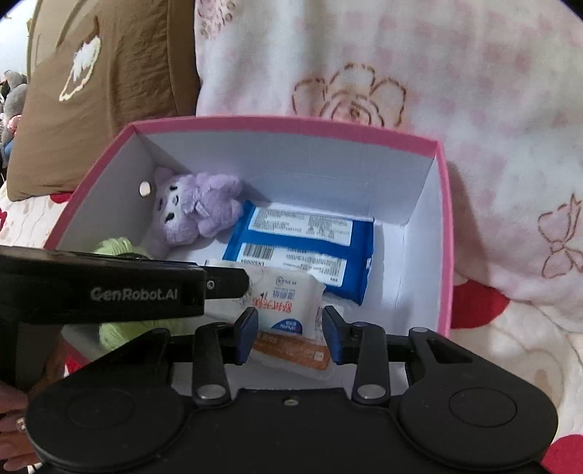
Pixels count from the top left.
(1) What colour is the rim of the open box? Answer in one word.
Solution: Pink
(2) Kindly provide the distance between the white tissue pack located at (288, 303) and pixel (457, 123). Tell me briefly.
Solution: ~17.8 cm
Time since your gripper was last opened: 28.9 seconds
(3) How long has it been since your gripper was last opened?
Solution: It has been 28.9 seconds since my gripper was last opened.
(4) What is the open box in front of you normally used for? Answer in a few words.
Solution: Storing or holding items
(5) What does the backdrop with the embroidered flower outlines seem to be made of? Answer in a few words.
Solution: Fabric
